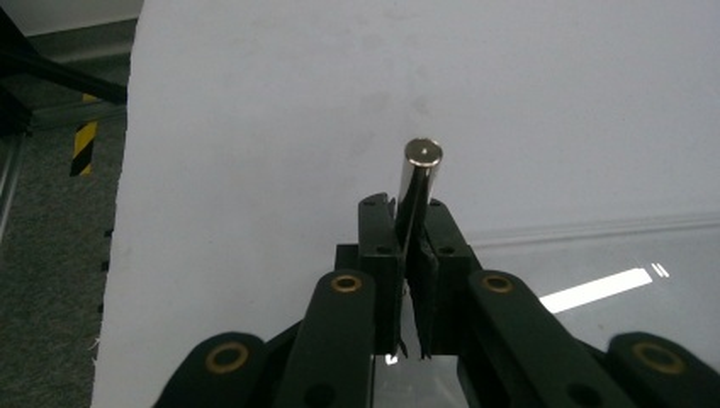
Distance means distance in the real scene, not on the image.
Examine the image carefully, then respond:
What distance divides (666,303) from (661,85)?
10.9 centimetres

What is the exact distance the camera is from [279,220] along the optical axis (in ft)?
0.451

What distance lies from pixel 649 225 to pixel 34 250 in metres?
1.133

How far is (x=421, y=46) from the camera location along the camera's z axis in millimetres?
188

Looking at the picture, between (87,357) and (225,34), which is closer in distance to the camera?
(225,34)

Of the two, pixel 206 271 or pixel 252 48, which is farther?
pixel 252 48

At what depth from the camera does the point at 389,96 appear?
6.69 inches

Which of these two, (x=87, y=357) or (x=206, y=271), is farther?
(x=87, y=357)

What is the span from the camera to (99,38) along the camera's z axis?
3.746 ft

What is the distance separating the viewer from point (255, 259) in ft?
0.425

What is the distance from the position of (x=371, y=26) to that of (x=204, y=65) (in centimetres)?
8.9

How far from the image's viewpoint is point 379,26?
0.651 ft

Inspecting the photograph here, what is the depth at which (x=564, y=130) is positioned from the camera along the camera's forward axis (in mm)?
157

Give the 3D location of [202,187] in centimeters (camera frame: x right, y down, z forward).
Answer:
(-6.3, -0.7, 14.6)

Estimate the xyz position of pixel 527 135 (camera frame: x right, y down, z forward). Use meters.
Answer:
(0.071, -0.029, 0.156)

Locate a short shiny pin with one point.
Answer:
[420, 181]

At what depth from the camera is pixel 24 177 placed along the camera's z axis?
964 millimetres

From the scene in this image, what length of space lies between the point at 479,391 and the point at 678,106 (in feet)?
0.557
